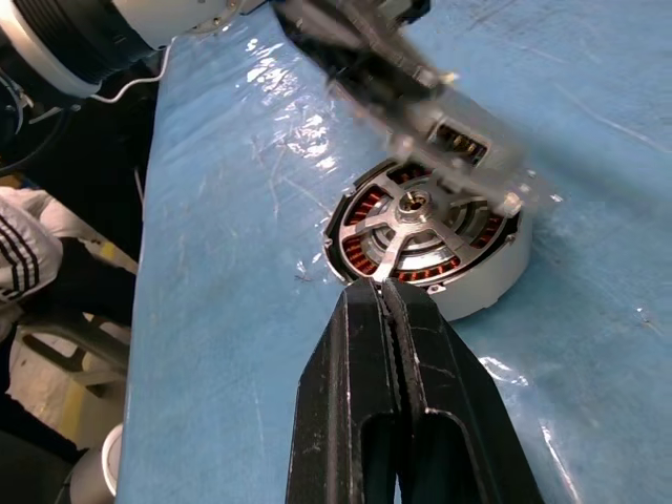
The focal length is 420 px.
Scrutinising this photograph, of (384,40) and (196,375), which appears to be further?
(196,375)

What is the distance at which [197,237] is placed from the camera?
31.2cm

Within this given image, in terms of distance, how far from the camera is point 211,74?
594 millimetres

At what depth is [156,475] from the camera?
19.1 centimetres

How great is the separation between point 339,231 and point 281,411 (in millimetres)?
85

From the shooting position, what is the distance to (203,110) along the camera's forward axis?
0.505 meters

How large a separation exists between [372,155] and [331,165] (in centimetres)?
3.2

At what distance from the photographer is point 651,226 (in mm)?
163

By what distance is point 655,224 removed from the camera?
16.3cm

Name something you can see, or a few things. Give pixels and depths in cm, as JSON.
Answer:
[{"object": "spoked rotor", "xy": [417, 224], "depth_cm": 17.6}]

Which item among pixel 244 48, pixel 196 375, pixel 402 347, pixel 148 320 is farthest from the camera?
pixel 244 48

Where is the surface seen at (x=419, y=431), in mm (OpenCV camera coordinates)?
(13, 26, 60)

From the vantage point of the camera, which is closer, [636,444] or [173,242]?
[636,444]

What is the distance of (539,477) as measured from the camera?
0.422 feet

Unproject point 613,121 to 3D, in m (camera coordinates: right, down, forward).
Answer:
(0.141, -0.067, 0.206)

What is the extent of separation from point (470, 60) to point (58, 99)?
0.268m

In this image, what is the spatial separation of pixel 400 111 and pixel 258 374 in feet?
0.453

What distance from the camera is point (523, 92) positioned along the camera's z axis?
25.2 cm
